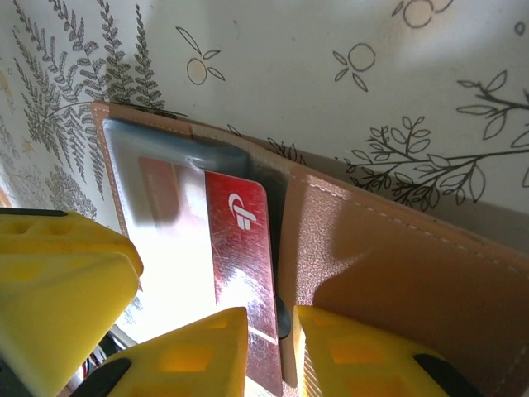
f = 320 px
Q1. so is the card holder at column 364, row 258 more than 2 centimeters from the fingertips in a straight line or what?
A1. Yes

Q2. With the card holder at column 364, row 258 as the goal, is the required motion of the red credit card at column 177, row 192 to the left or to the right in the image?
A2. Right

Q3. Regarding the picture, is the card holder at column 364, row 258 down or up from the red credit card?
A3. Down

